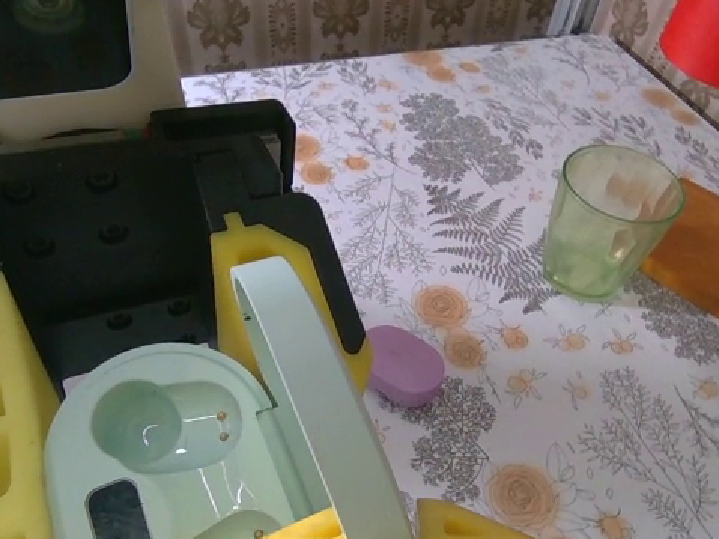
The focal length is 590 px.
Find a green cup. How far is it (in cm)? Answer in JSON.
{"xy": [620, 220], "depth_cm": 36.8}
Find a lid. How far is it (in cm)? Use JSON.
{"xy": [318, 399], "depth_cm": 7.5}
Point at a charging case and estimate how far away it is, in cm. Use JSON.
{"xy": [152, 475], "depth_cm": 10.0}
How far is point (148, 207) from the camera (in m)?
0.136
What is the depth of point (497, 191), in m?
0.522
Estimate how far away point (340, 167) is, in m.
0.526
